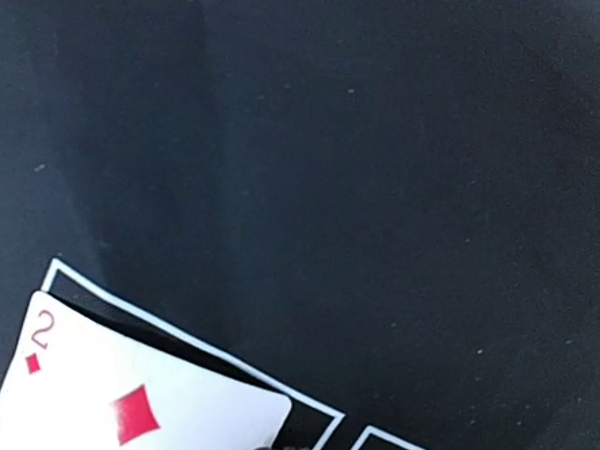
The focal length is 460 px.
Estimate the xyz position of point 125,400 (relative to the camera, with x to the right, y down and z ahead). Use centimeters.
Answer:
(-3.6, 3.7, 8.6)

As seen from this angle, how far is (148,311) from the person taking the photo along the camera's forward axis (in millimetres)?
89

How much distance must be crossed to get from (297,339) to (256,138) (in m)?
0.04

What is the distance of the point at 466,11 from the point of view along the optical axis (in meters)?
0.10

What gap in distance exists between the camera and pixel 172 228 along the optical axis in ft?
0.29

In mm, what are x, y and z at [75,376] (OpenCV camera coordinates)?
(-47, 32, 85)

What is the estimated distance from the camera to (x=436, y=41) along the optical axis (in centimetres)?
9.5

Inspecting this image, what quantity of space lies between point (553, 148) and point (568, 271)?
0.03 meters

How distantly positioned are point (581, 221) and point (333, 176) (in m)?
0.06

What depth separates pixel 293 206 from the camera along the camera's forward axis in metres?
0.09

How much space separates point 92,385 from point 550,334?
0.10 m

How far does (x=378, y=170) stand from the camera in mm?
94

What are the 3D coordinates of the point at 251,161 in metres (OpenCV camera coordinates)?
(-0.010, -0.013, 0.091)

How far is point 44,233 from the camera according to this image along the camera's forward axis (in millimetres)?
86

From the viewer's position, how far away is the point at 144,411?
0.09m

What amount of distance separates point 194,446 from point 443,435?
56mm

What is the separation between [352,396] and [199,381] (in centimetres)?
3.3

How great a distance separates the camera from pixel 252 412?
9.0 cm
